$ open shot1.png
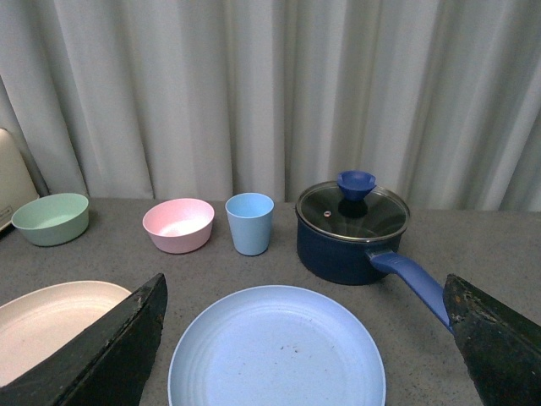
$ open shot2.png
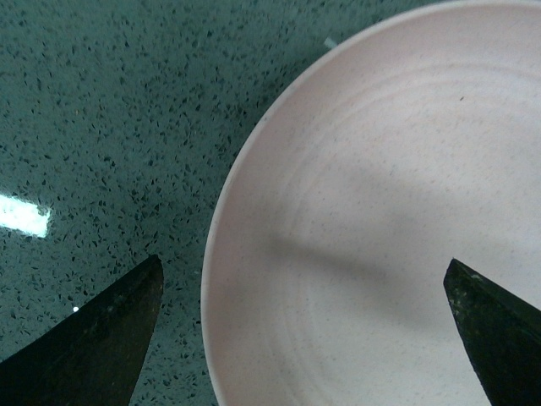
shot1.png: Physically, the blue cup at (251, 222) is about 0.106 m in length.
